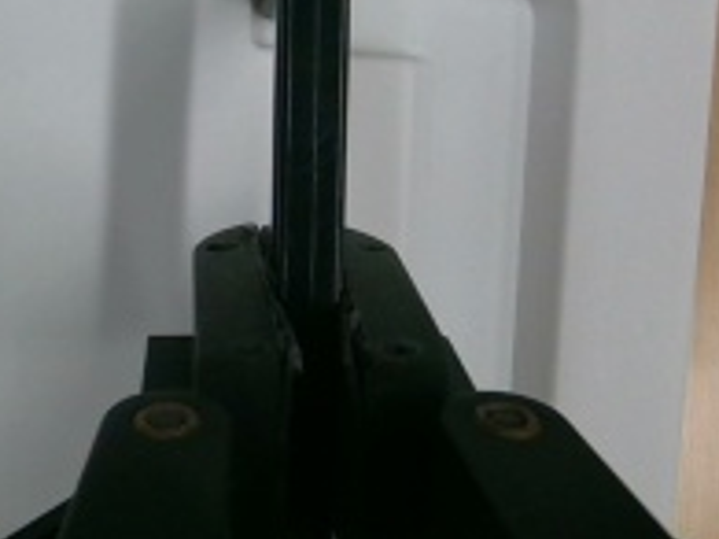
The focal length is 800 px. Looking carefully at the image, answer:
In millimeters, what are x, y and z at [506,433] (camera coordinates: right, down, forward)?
(13, 14, 74)

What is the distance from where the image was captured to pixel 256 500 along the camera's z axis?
0.080m

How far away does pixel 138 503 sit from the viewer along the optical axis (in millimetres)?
60

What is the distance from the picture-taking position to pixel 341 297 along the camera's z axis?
0.091 m

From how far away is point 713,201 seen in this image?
0.368 m

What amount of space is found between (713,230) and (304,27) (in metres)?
0.324

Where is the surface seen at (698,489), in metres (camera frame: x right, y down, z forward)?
(0.143, 0.094, 0.376)

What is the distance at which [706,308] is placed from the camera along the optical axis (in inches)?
14.58

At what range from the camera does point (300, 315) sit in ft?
0.293

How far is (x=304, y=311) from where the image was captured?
0.293ft

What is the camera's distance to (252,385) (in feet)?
0.259

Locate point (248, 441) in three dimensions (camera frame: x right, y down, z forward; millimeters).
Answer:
(-11, 17, 79)

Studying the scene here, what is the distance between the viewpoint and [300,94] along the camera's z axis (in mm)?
86
